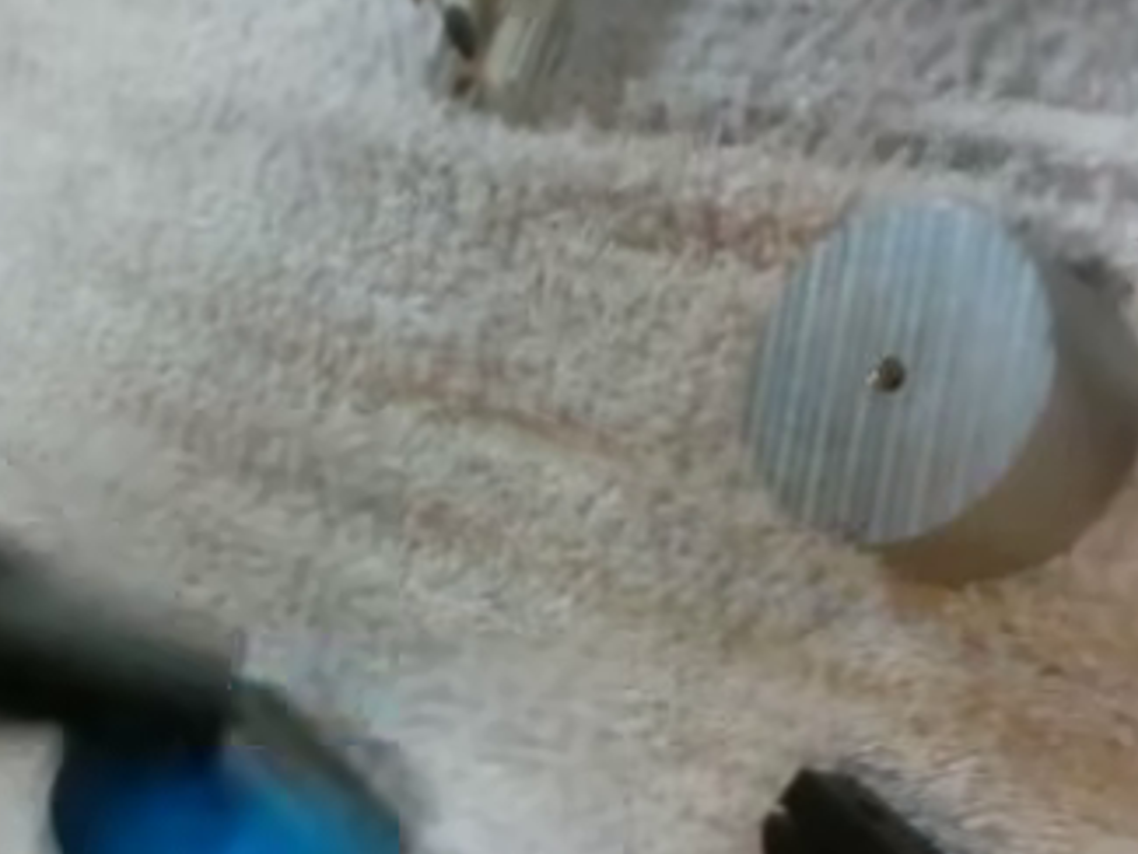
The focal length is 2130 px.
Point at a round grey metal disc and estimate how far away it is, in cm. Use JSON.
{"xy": [929, 383], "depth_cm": 29.8}
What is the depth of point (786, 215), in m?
0.35
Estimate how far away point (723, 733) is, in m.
0.35
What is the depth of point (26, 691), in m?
0.15
